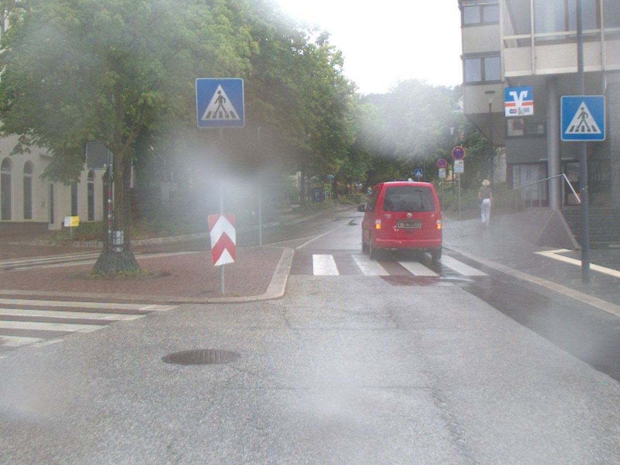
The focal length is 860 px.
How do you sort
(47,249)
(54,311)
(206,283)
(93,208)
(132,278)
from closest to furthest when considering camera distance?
1. (54,311)
2. (132,278)
3. (206,283)
4. (47,249)
5. (93,208)

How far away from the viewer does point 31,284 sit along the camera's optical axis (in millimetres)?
15328

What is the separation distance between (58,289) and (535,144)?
42.2 metres

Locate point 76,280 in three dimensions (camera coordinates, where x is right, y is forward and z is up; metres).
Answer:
(-4.24, 15.86, -0.83)

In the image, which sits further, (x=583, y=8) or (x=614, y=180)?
(x=583, y=8)

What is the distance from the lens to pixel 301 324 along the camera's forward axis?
424 inches

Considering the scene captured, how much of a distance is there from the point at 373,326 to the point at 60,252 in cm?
1678

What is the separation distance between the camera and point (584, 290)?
45.2 feet

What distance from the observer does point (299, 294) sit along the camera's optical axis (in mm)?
13605

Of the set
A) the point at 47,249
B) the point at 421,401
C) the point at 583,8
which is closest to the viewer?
the point at 421,401

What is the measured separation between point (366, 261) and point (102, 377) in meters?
12.9

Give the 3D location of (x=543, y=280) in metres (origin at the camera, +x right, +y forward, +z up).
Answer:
(4.17, 15.31, -0.82)

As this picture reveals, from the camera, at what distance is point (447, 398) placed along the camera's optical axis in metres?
6.81

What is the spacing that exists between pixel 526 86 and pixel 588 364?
28872 mm

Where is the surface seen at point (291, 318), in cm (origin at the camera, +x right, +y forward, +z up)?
(-24, 1133, -107)

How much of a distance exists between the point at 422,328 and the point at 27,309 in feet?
18.7

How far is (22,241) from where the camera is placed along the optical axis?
96.3ft

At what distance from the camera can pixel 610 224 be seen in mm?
21891

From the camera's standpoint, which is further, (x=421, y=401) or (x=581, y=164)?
(x=581, y=164)

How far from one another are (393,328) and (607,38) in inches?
999

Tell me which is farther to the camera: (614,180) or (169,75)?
(614,180)

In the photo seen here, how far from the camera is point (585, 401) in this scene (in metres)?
6.65

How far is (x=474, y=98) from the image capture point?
53.4 m
